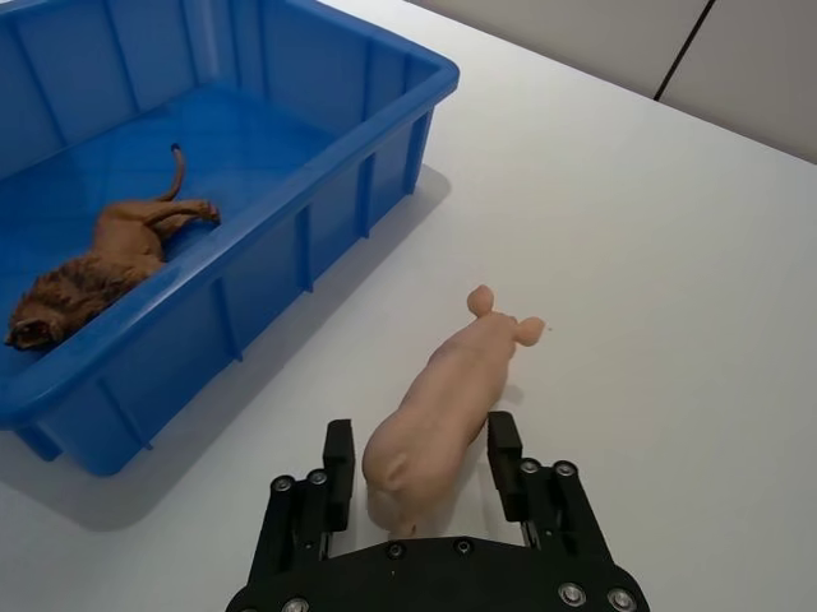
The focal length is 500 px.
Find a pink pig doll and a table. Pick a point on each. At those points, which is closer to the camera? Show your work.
Pink pig doll: pixel (447, 384), depth ≈ 16.1 cm
Table: pixel (638, 255), depth ≈ 28.8 cm
Depths: 16.1 < 28.8
Answer: pink pig doll
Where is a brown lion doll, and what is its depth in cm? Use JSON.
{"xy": [104, 262], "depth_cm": 18.4}
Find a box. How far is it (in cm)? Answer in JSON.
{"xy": [434, 83], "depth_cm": 23.4}
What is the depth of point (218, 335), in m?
0.184
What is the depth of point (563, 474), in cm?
14.3
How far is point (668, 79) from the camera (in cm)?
41.2
